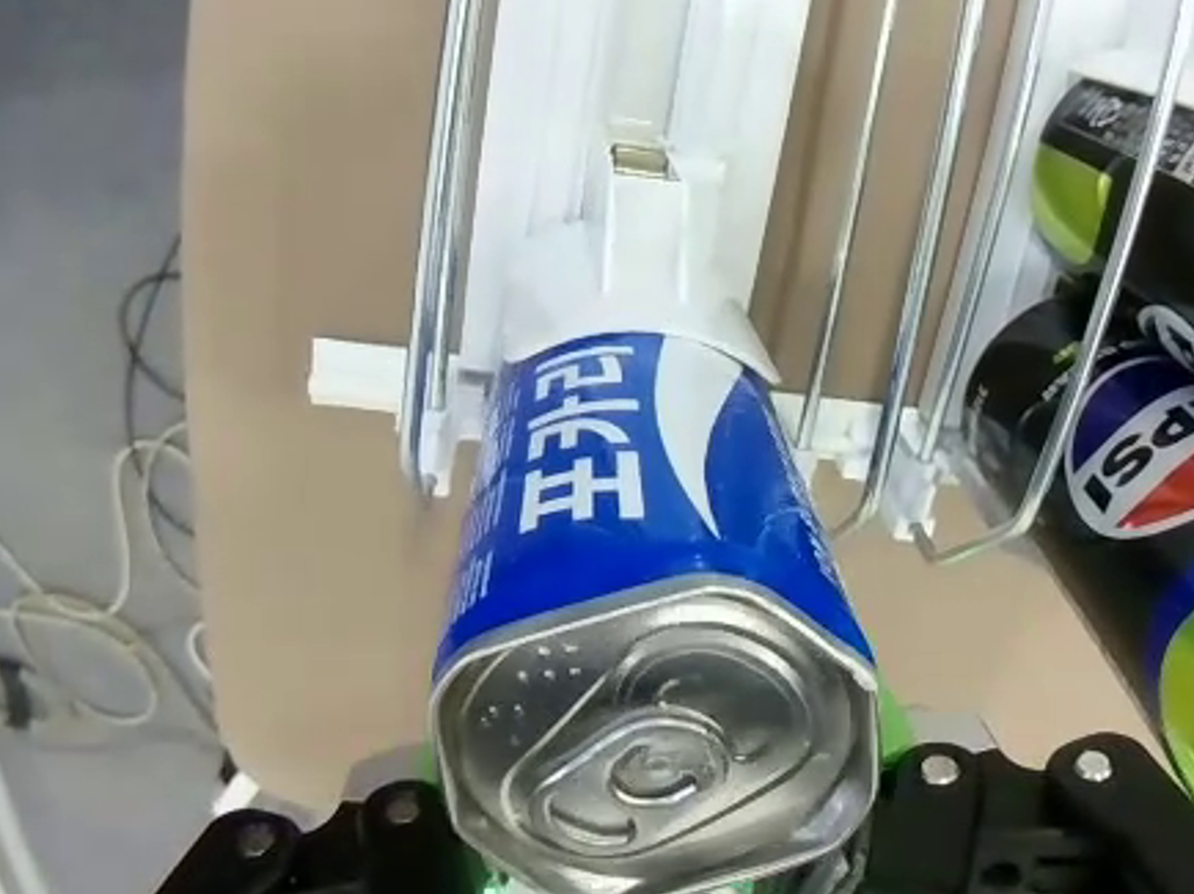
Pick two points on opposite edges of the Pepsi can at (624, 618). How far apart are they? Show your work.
True size ≈ 4.7 cm
Endpoints: (436, 666), (831, 567)
Apparent size = √((831 − 436)² + (666 − 567)²) = 407 px
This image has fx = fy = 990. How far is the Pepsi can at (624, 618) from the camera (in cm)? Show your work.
Depth = focal length × true size ÷ apparent size = 990 × 4.7 ÷ 407 = 11.4 cm
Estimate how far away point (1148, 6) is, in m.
0.204
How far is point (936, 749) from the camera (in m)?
0.107
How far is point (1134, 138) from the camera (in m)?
0.174
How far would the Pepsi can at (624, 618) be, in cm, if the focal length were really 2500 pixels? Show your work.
Depth = focal length × true size ÷ apparent size = 2500 × 4.7 ÷ 407 = 28.9 cm
